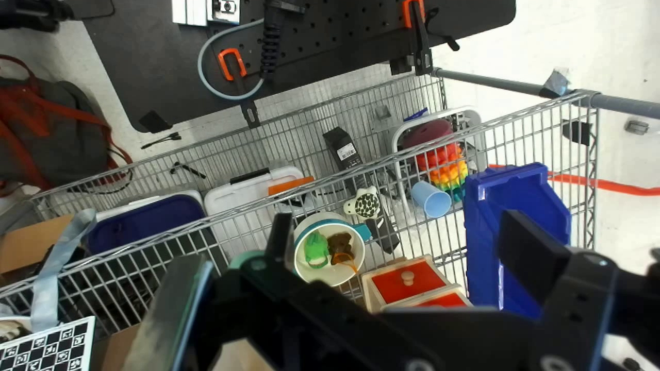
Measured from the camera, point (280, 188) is 111.6 centimeters away.
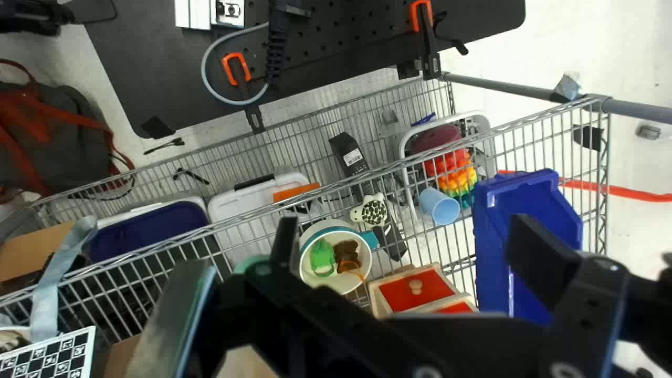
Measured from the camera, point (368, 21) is 55.6 centimeters away.
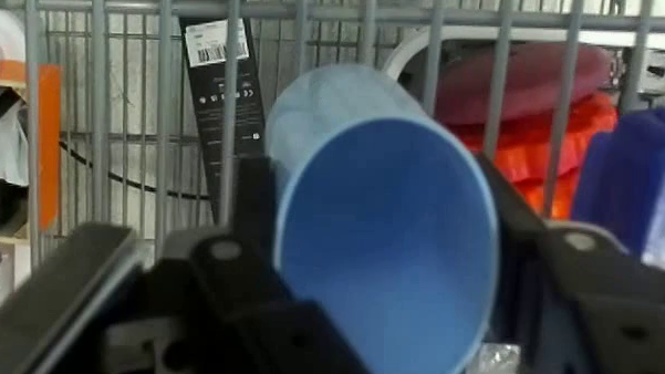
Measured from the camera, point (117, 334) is 11.0 centimeters away.
